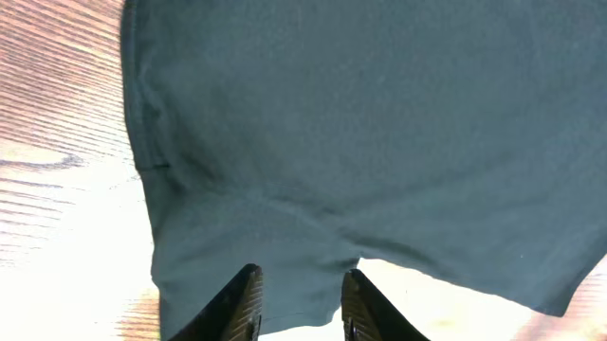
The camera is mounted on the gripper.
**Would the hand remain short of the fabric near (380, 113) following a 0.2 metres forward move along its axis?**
No.

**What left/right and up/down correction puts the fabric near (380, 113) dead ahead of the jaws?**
Slide 0.059 metres right and 0.008 metres up.

